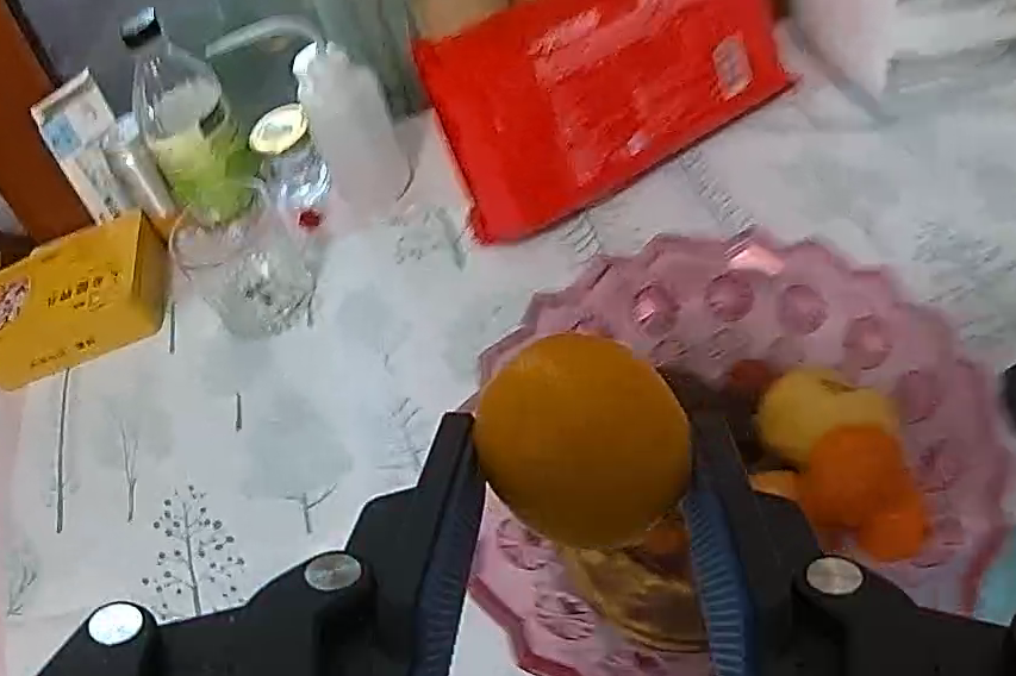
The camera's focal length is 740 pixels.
What's the actual width across the yellow fruit seen at 578,431, in centimetres? A rough figure will do. Digits only.
Answer:
3
Work out which of the bottle seen at 188,125 and the yellow fruit seen at 578,431 is closer to the camera.
Answer:
yellow fruit
Next, the distance between the bottle seen at 188,125 and the yellow box seen at 88,290. Give it in centimetres. A rough figure will do. Digits only.
Answer:
15
